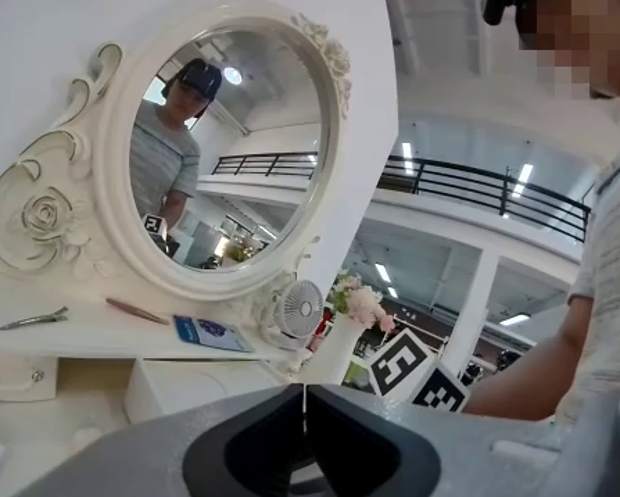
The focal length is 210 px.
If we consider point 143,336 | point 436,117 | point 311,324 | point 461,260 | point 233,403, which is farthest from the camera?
point 436,117

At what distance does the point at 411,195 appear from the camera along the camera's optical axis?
9.429 feet

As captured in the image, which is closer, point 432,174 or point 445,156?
point 432,174

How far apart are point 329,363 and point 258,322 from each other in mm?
205

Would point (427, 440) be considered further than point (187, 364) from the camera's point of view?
No

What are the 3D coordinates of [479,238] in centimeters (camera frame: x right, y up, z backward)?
(207.5, 19.1, -222.1)

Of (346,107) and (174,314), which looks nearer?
(174,314)

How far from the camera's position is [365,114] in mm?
691

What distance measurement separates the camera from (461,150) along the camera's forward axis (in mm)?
3561

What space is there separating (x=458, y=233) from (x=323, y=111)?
8.425 feet

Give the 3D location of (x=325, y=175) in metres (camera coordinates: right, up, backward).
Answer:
(0.044, 0.212, -0.607)

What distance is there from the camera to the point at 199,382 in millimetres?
221

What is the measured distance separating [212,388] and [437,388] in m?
0.264

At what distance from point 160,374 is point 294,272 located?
1.419 ft

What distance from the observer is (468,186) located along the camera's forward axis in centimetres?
286.7

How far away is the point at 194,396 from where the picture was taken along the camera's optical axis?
19.2 centimetres

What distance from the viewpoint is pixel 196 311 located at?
1.235ft

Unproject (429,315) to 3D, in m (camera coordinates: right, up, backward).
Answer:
(2.866, -1.532, -4.462)

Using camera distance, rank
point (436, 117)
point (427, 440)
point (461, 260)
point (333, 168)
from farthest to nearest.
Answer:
1. point (436, 117)
2. point (461, 260)
3. point (333, 168)
4. point (427, 440)

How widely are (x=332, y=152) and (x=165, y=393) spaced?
655 millimetres

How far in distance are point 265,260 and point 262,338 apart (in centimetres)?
19.3

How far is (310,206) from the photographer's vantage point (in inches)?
23.46

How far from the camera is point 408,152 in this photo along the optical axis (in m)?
4.192
